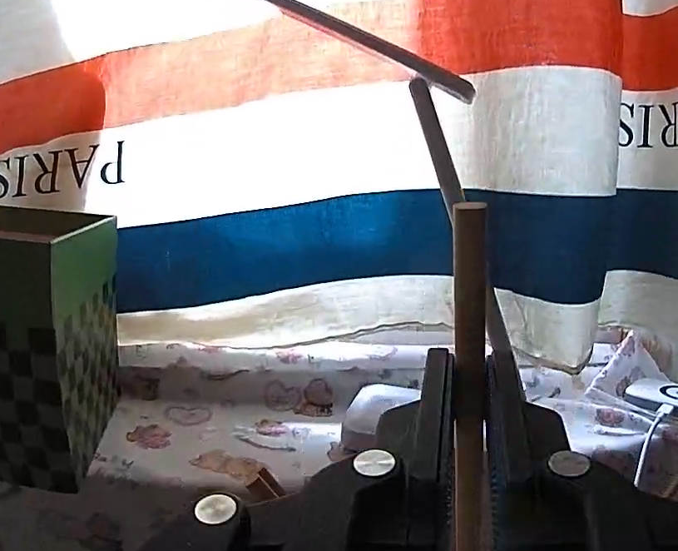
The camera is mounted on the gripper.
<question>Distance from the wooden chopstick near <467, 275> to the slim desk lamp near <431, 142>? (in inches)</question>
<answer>8.6 in</answer>
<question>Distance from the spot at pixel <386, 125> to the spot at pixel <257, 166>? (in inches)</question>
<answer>3.8 in</answer>
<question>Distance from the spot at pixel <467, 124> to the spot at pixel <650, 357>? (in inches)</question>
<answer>12.7 in</answer>
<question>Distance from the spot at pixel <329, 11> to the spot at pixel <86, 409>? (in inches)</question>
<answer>12.0 in</answer>
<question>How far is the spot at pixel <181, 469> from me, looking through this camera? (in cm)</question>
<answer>28.0 cm</answer>
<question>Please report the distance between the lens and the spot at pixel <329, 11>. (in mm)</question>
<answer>332 mm</answer>
